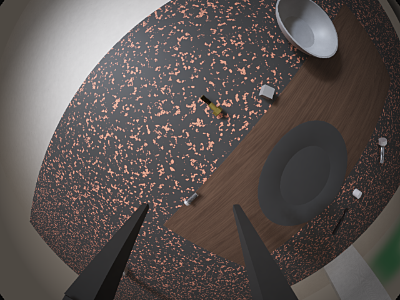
What's the depth to the cap located at <357, 193>? Give it in mm. Tell me briefly.

The depth is 226mm.

What's the depth to the bolt located at <190, 198>? Give it in mm. Tell me briefly.

The depth is 248mm.

What's the depth to the plate located at <303, 173>? Give it in mm. Tell me briefly.

The depth is 232mm.

What's the depth to the bowl located at <307, 27>? Give it in mm. Tell me briefly.

The depth is 163mm.

What's the depth to the cube located at <267, 92>? Give it in mm. Tell me briefly.

The depth is 192mm.

What's the depth to pixel <85, 64>? Give it in mm. Tell me briefly.

The depth is 883mm.

How far from the camera would you say pixel <123, 166> is? Give it in mm. Tell me briefly.

Depth: 252mm.

